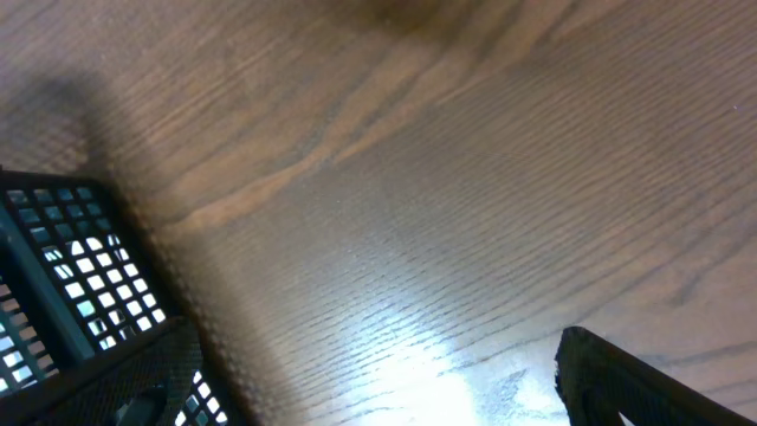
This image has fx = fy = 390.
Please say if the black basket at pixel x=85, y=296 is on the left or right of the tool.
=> Left
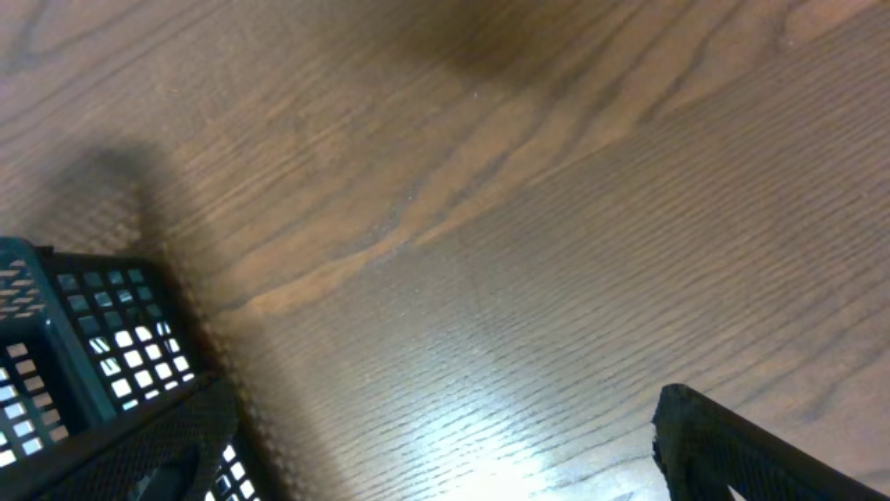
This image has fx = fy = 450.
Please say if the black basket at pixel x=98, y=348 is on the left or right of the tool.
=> Left
